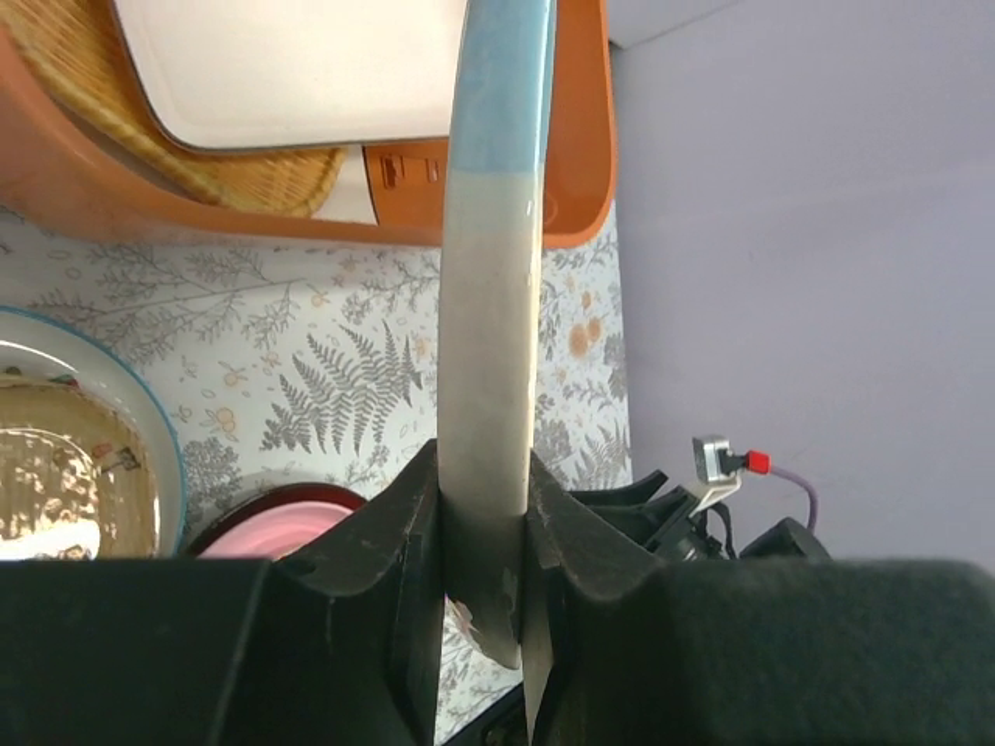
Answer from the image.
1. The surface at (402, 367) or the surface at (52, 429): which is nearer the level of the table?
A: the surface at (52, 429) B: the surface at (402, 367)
B
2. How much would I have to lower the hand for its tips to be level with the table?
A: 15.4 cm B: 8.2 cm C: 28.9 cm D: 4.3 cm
C
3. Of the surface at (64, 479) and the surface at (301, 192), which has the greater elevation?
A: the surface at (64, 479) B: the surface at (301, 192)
B
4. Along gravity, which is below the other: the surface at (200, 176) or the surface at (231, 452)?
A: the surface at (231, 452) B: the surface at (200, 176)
A
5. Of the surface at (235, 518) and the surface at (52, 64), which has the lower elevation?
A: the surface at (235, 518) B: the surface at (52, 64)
A
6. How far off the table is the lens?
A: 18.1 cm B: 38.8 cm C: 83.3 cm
B
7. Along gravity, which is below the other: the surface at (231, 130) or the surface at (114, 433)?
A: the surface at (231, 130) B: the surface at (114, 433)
B
